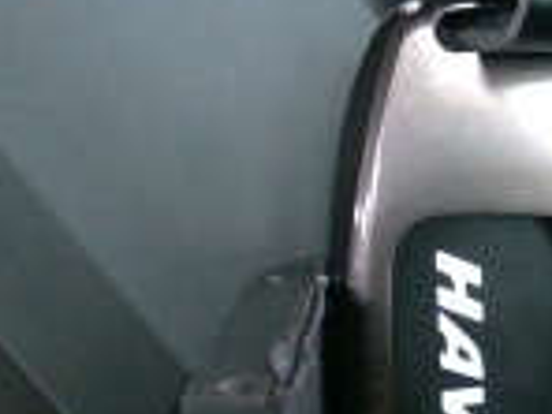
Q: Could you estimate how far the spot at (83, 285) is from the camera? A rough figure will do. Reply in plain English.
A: That's 119 millimeters.
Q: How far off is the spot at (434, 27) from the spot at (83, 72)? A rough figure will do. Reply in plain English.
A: That's roughly 57 millimeters.
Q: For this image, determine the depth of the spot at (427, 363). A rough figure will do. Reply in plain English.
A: It's 84 millimeters away.
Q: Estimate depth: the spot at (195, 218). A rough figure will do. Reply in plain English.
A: It's 119 millimeters away.
